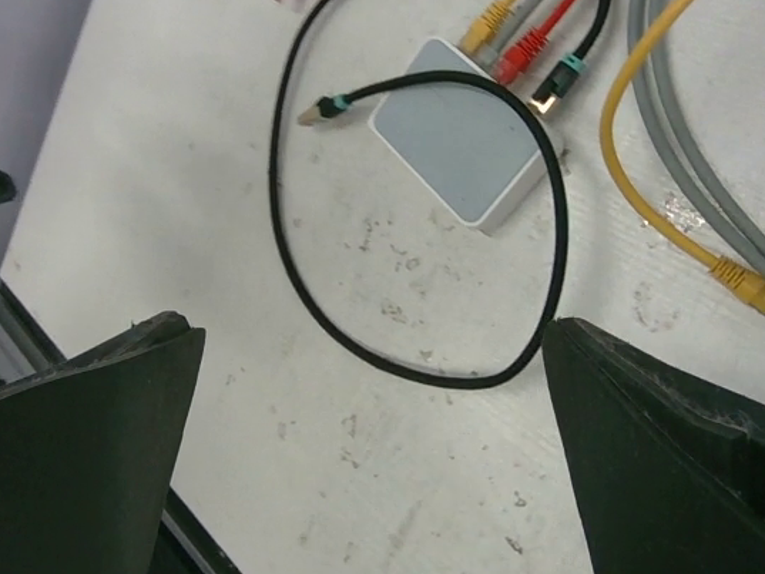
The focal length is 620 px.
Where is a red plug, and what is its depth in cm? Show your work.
Position in the image: (522, 53)
Opposite edges: (496, 80), (543, 33)
Size in the image = √((543 − 496)² + (80 − 33)²) = 66 px
Physical size ≈ 3.4 cm
Depth = focal length × physical size / size in the image = 620 × 3.4 / 66 = 31.9 cm
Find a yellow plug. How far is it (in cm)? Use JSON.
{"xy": [757, 292], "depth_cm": 26.9}
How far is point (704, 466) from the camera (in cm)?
7.7
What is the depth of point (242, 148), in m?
0.476
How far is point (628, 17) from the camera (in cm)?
31.6
